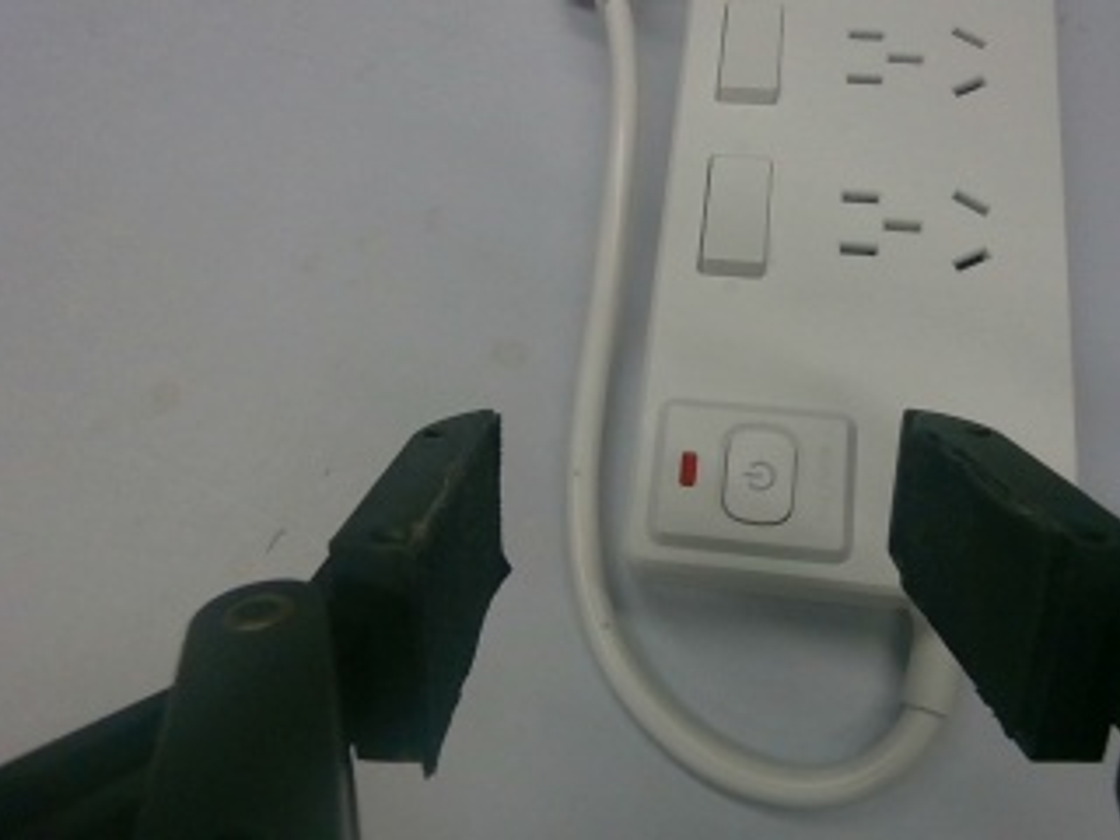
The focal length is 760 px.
Question: Suppose the fingers open to 30 millimetres. Is the power button narrow enough to slip between them? Yes or no?
Answer: Yes

Question: In the wrist camera image, which vertical direction is the white power strip from the power button? Reply with down or up.
Answer: up

Question: Picture the camera frozen in place: which way must the white power strip move to reach the horizontal centre of the image?
Answer: left

